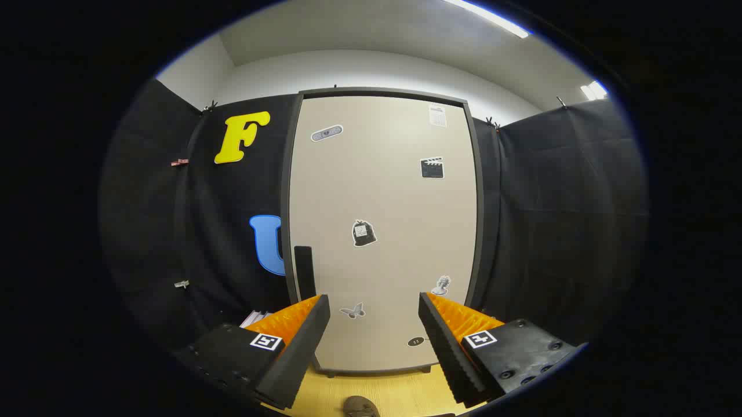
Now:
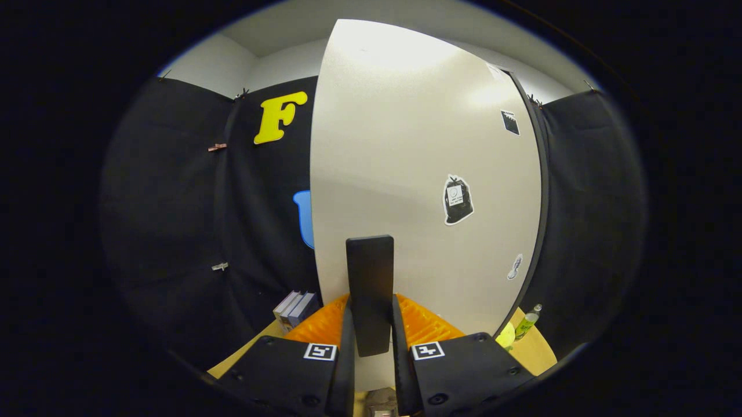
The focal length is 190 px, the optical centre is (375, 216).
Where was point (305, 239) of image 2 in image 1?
[261, 262]
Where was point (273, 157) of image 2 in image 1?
[232, 179]
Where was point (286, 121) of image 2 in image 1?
[247, 142]
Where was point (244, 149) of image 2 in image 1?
[204, 168]
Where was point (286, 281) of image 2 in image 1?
[246, 301]
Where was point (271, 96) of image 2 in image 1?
[236, 113]
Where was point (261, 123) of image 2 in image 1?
[223, 141]
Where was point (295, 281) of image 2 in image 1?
[255, 301]
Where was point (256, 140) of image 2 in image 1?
[217, 159]
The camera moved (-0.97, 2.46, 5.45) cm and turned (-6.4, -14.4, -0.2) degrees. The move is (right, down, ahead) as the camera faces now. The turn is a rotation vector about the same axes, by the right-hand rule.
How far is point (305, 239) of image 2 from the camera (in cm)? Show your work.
Match in image 1: (261, 262)
Lens distortion: too large to triangulate
Depth by eye ≈ 77.9 cm
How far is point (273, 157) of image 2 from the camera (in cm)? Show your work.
Match in image 1: (232, 179)
Lens distortion: too large to triangulate
Depth by eye ≈ 74.5 cm
